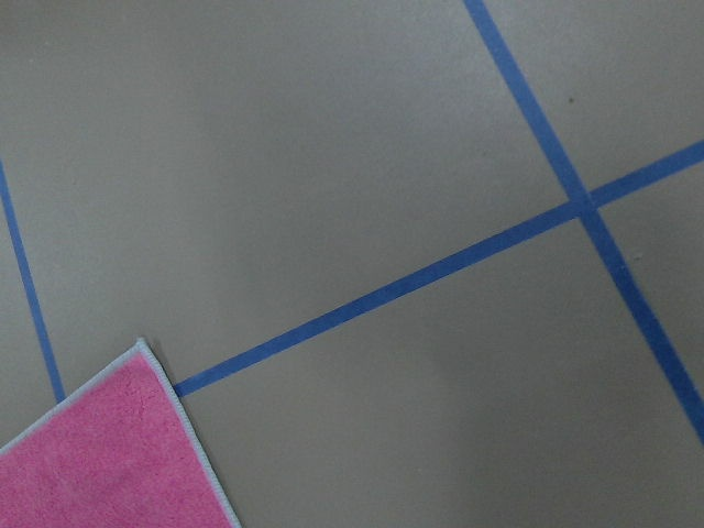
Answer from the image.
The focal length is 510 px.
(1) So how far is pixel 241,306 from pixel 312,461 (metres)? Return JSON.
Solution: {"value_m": 0.111}
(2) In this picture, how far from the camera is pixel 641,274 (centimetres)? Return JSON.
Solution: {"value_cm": 26.5}
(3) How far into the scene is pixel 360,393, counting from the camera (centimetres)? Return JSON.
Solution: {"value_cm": 31.1}
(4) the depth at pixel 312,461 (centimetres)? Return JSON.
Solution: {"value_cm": 31.8}
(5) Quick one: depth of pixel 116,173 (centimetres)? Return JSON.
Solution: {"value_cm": 39.3}
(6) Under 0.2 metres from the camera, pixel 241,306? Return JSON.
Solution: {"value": false}
